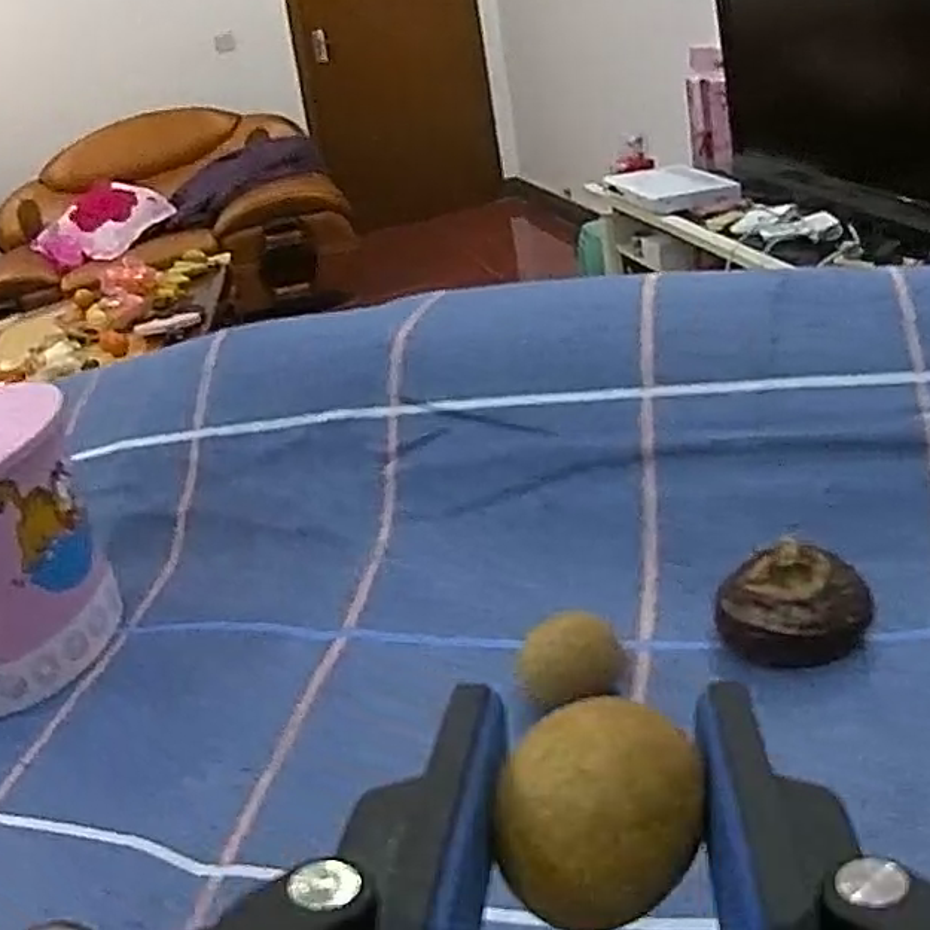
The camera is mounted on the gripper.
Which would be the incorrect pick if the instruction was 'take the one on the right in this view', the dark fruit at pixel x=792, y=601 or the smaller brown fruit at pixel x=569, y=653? the smaller brown fruit
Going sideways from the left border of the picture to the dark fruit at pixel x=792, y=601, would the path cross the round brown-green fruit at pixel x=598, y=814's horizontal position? yes
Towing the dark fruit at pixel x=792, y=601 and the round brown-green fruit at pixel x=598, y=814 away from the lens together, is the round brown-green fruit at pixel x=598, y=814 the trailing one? yes
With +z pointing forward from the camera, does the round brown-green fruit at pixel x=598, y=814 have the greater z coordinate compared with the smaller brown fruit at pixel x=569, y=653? no
